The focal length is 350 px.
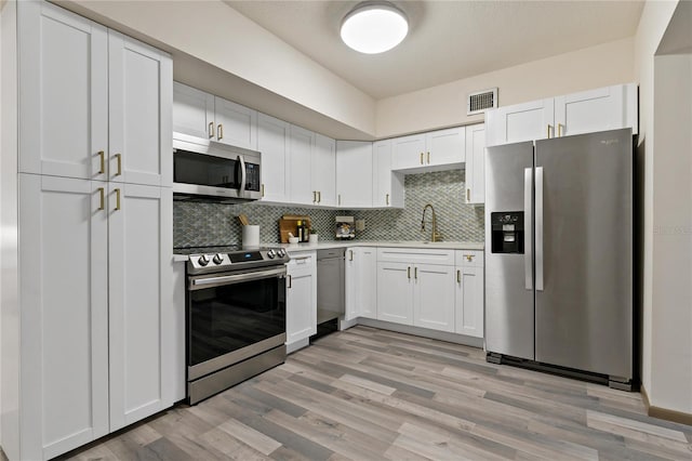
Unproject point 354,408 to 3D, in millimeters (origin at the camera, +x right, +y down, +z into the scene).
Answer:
(50, 1106, 2193)

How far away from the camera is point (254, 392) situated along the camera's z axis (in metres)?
2.41

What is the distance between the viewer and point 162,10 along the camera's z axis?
2.05 meters

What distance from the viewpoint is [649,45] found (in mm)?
2217

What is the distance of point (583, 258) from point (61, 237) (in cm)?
324

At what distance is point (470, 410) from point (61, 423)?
7.18 ft

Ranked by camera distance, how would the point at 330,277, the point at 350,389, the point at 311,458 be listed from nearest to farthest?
1. the point at 311,458
2. the point at 350,389
3. the point at 330,277

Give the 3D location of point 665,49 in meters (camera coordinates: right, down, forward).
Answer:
(1.80, -1.02, 1.98)

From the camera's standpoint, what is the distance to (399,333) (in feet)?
12.4

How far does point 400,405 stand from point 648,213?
1.98 meters

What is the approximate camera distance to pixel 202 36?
7.41ft

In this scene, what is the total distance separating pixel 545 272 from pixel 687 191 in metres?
0.97

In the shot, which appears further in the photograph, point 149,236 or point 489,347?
point 489,347

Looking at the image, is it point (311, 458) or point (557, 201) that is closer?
point (311, 458)

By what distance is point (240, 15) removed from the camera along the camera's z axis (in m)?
2.52

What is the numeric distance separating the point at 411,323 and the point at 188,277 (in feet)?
7.52

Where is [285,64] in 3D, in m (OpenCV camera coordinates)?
(-0.49, -1.37, 2.90)

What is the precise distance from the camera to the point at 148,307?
2037mm

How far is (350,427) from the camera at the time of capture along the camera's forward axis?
198 cm

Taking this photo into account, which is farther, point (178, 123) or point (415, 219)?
point (415, 219)

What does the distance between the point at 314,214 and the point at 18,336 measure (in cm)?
302

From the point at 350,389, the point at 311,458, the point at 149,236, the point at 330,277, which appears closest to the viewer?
the point at 311,458

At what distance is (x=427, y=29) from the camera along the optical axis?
2.73 meters
